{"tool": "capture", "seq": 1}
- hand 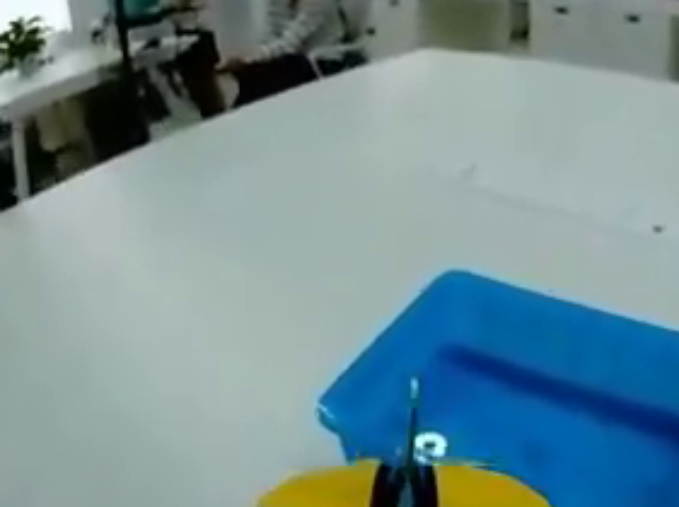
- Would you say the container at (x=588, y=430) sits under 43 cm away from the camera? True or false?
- True.
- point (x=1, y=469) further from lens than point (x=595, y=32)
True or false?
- False.
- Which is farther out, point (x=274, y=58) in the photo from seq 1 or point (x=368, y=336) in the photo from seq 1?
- Point (x=274, y=58) in the photo from seq 1.
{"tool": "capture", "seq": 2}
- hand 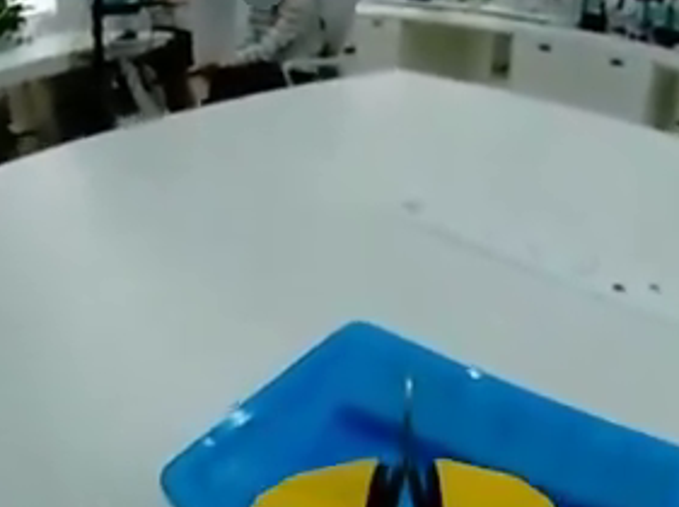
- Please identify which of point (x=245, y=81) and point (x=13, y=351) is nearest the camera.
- Point (x=13, y=351).
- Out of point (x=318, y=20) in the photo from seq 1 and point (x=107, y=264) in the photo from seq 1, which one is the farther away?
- Point (x=318, y=20) in the photo from seq 1.
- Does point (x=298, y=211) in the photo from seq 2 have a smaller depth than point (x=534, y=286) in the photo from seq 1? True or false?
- False.
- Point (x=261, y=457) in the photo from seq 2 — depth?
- 20.0 cm.
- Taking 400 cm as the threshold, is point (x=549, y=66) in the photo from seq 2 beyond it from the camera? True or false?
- False.
